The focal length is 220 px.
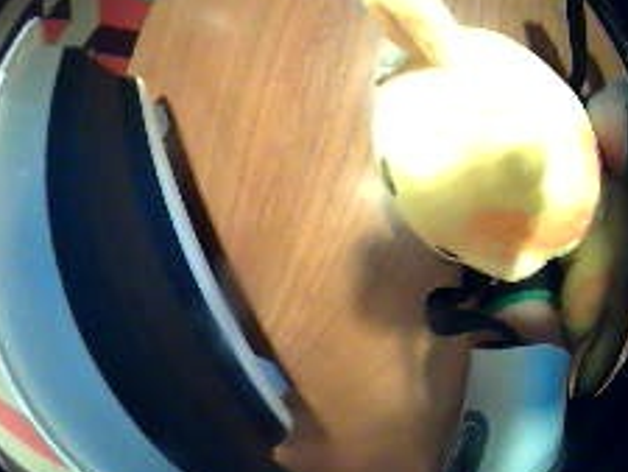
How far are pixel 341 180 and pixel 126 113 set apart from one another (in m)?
0.144

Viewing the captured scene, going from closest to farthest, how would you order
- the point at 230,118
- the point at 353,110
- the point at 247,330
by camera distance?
1. the point at 353,110
2. the point at 230,118
3. the point at 247,330

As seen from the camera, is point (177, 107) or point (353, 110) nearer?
point (353, 110)

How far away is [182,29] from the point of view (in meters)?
0.104

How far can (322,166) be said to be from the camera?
8.6cm

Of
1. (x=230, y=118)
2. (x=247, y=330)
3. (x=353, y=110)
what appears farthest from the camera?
(x=247, y=330)

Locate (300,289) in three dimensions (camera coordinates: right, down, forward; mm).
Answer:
(-7, 27, 110)

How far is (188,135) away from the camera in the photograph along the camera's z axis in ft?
0.401

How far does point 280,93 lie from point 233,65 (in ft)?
0.138

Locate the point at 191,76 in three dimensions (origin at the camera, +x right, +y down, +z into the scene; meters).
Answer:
(-0.084, -0.108, 0.109)

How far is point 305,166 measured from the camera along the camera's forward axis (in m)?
0.090

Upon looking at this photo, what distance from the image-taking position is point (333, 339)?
10.9 centimetres

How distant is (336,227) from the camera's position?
91 millimetres

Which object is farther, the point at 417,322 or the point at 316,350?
the point at 316,350

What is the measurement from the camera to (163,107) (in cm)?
12.9

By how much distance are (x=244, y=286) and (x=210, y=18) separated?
7.26 inches

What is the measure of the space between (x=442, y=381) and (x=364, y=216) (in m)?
0.092

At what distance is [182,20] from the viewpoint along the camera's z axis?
102mm

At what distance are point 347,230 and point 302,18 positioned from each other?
0.101 m

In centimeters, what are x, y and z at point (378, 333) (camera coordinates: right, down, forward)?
(3.0, 4.6, 9.6)

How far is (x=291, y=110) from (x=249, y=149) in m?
0.031

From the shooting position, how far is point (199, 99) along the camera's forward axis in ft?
0.360

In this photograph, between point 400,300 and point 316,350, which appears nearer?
point 400,300
